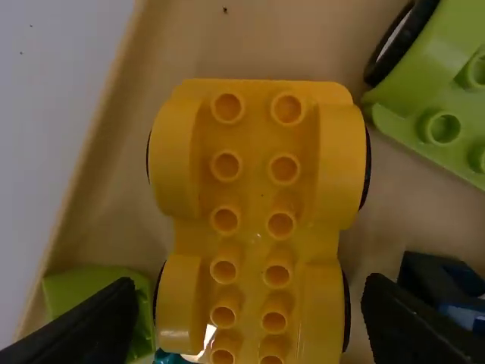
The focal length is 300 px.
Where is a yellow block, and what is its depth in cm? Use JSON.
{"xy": [256, 162], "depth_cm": 7.9}
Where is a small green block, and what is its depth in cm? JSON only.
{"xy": [71, 287], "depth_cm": 11.1}
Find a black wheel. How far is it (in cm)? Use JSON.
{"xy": [403, 32], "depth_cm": 7.6}
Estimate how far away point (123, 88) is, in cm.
10.7
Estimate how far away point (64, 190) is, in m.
0.12
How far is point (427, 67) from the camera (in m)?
0.07
